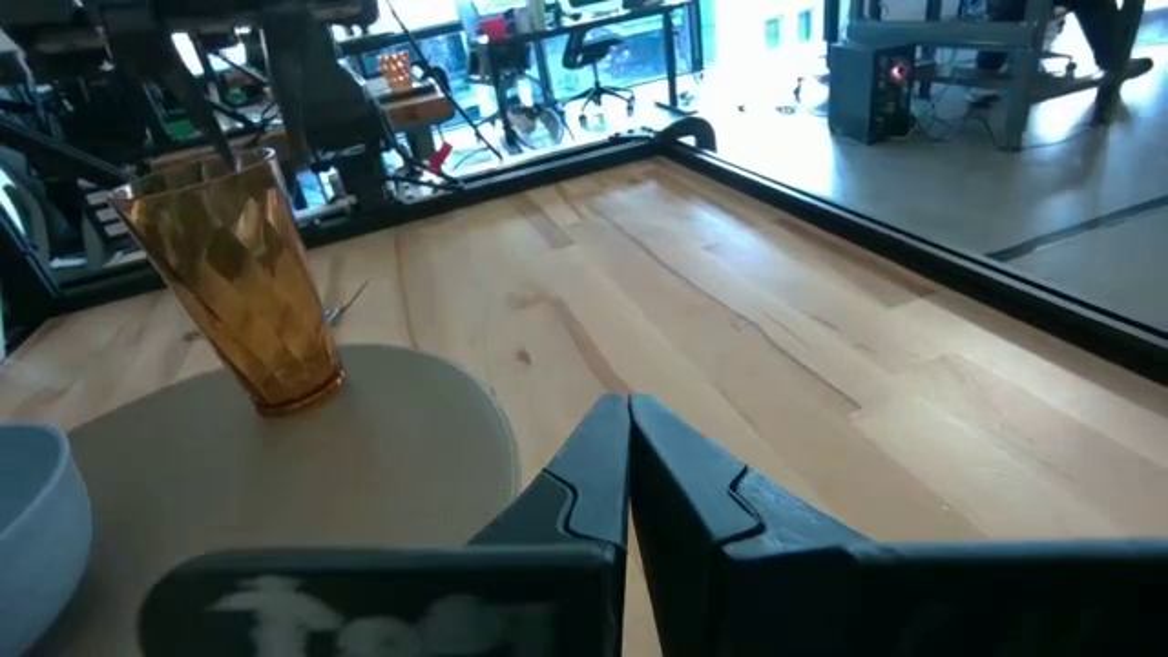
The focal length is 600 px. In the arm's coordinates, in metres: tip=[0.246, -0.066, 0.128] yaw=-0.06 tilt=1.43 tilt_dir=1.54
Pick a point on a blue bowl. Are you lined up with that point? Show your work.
Blue bowl: at (46, 517)
Spot straight below the gripper: below the image
Error right in the image ≈ -0.251 m
Error up in the image ≈ 0.086 m
Image right, in the arm's axes = (cos(yaw), sin(yaw)) = (cos(-0.06), sin(-0.06)) = (0.998, -0.060)
Image up, in the arm's axes = (-sin(yaw), cos(yaw)) = (0.060, 0.998)
Move = error right × image right + error up × image up = -0.251 × (0.998, -0.060) + 0.086 × (0.060, 0.998) = (-0.245, 0.101) m
Target = tip + move = (0.246, -0.066) + (-0.245, 0.101) = (0.001, 0.035) m
Length of the move = √((-0.245)² + 0.101²) = 0.265 m
Lined up (within 0.02 m)? 0.265 ≥ 0.02, so no
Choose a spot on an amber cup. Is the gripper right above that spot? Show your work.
Amber cup: at (205, 212)
Spot straight below the gripper: below the image
Error right in the image ≈ -0.212 m
Error up in the image ≈ 0.214 m
Image right, in the arm's axes = (cos(yaw), sin(yaw)) = (cos(-0.06), sin(-0.06)) = (0.998, -0.060)
Image up, in the arm's axes = (-sin(yaw), cos(yaw)) = (0.060, 0.998)
Move = error right × image right + error up × image up = -0.212 × (0.998, -0.060) + 0.214 × (0.060, 0.998) = (-0.199, 0.226) m
Target = tip + move = (0.246, -0.066) + (-0.199, 0.226) = (0.047, 0.160) m
Length of the move = √((-0.199)² + 0.226²) = 0.301 m
Lined up (within 0.02 m)? 0.301 ≥ 0.02, so no
